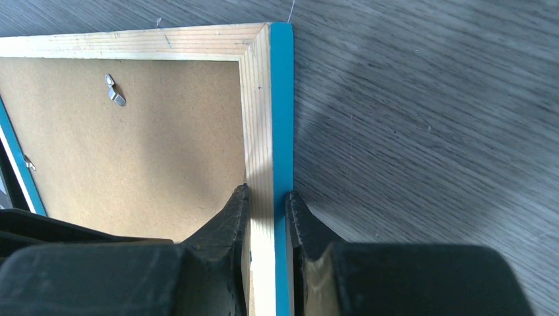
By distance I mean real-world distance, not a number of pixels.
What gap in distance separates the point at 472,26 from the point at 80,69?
0.225 metres

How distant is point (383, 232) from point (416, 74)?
2.82 inches

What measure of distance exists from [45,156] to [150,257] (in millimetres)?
324

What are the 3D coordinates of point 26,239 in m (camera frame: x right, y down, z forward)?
(-0.101, 0.031, 0.114)

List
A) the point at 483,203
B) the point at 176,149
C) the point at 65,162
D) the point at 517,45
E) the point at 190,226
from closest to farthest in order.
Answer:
1. the point at 517,45
2. the point at 483,203
3. the point at 176,149
4. the point at 190,226
5. the point at 65,162

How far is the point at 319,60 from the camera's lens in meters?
0.120

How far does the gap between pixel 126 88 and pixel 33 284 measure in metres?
0.169

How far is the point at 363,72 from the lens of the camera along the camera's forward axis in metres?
0.112

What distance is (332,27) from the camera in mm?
112

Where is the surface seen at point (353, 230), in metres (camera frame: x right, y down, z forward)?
(0.038, 0.034, 0.140)

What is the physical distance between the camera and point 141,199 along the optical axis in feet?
0.699

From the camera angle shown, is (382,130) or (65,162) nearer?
(382,130)

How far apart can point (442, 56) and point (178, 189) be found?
16.0cm

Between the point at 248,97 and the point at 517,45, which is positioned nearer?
the point at 517,45

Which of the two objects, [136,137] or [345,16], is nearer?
[345,16]

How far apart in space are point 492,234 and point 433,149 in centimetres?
4.0

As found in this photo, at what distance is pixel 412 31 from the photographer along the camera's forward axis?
3.92 inches

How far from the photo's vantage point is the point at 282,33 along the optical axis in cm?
11.3

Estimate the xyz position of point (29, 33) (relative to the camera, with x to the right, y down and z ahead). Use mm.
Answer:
(-201, -104, 230)

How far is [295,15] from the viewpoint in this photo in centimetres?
11.8

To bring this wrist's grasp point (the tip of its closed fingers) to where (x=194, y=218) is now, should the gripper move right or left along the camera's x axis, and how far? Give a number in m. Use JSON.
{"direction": "left", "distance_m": 0.050}

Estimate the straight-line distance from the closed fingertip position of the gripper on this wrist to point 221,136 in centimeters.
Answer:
4.0

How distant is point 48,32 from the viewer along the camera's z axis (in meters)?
0.216

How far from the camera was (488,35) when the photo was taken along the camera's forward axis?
0.089m

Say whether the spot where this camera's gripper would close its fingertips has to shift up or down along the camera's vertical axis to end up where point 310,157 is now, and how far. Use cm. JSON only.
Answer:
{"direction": "up", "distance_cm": 2.0}

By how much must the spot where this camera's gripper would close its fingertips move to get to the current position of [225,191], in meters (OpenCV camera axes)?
(-0.026, -0.001, 0.014)

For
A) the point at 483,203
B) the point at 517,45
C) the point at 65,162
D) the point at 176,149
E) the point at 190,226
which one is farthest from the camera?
the point at 65,162
